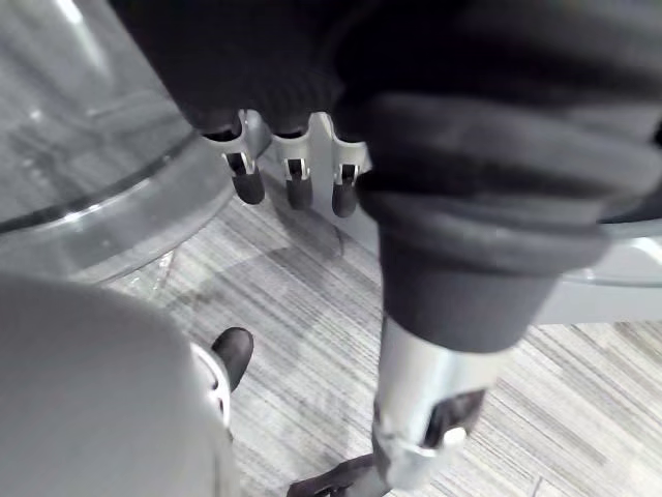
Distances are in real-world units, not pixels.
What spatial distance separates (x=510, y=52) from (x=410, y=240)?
0.108ft

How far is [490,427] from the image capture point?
0.630 metres

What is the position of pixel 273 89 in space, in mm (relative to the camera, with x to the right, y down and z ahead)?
(-14, -38, 70)

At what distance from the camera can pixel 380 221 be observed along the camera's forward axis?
0.066 m

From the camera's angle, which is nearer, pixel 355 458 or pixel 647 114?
pixel 647 114

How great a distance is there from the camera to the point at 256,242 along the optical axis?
0.608 m

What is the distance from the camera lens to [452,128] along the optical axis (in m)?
0.048

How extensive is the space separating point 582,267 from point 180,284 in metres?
0.616

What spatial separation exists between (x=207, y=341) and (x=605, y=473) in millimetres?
859

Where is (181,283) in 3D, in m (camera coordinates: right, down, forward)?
(-0.286, 0.046, 0.575)

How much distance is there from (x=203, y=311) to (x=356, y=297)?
0.945ft

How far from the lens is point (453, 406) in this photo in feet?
0.403

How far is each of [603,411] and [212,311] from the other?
84.0 cm

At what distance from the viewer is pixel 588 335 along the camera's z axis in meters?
0.688

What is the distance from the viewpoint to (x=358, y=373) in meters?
0.605

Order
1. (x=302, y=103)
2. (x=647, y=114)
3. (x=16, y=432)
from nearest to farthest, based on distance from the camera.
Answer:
1. (x=647, y=114)
2. (x=302, y=103)
3. (x=16, y=432)

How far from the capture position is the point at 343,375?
0.600m

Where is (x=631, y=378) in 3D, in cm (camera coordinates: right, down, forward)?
(65.3, 26.7, 68.8)

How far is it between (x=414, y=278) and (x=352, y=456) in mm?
629

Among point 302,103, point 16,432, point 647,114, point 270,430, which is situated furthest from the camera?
point 270,430

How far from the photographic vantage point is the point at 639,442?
2.192 ft

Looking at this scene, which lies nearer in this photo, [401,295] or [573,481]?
[401,295]
